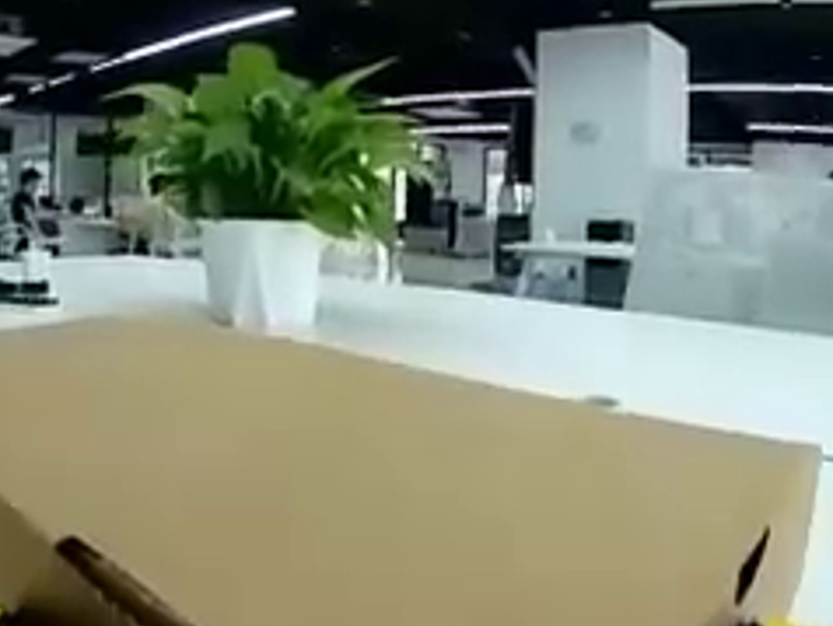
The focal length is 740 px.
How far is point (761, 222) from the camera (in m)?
1.056
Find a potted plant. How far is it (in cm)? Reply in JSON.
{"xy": [271, 159], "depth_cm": 80.9}
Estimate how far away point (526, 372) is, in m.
0.688
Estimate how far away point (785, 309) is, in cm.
99.6
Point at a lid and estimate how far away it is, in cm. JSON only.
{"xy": [442, 571], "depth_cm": 10.4}
